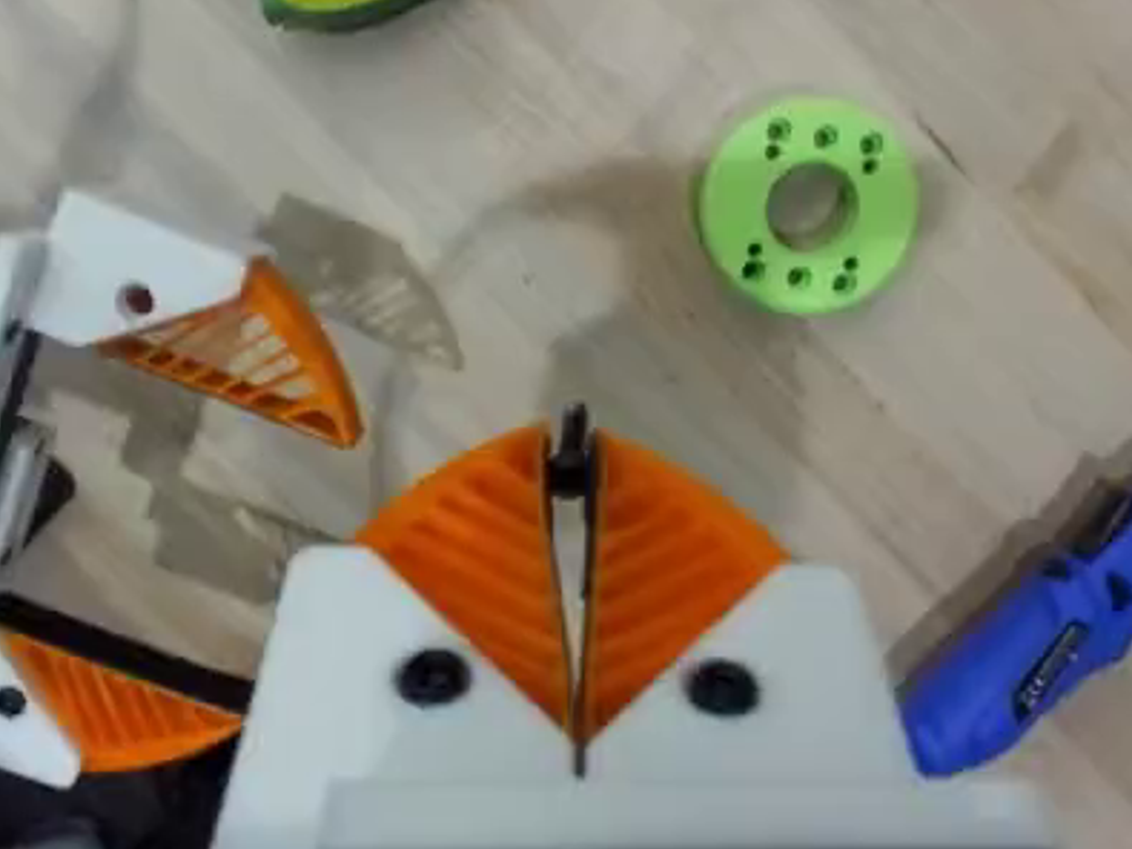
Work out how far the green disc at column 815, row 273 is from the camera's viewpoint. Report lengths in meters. about 0.433m
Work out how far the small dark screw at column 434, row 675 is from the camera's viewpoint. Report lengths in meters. about 0.144m
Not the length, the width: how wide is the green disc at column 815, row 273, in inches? about 3.4in
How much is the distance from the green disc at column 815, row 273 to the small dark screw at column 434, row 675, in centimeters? about 32.7cm
